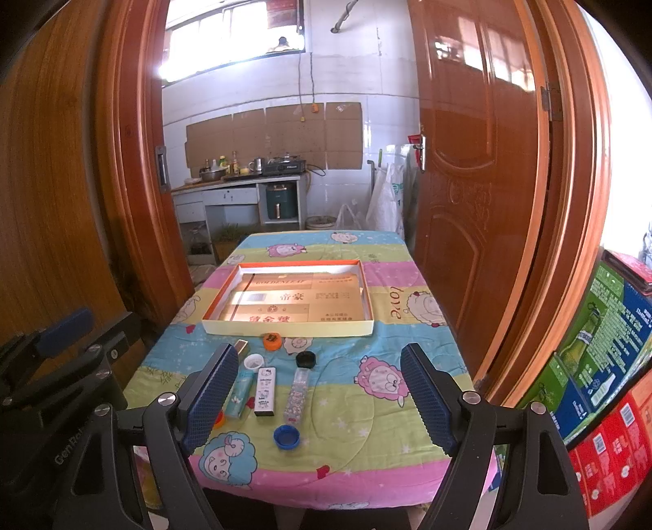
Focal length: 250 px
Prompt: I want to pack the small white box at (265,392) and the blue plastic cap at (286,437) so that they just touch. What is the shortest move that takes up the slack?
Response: approx. 1 inch

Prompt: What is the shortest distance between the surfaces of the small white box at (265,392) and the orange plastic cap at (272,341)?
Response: approx. 2 inches

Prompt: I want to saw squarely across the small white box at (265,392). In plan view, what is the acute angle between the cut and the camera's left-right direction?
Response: approx. 7°

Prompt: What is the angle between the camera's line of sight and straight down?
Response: approx. 64°

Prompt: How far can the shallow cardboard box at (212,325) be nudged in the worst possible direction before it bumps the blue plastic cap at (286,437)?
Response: approx. 7 inches

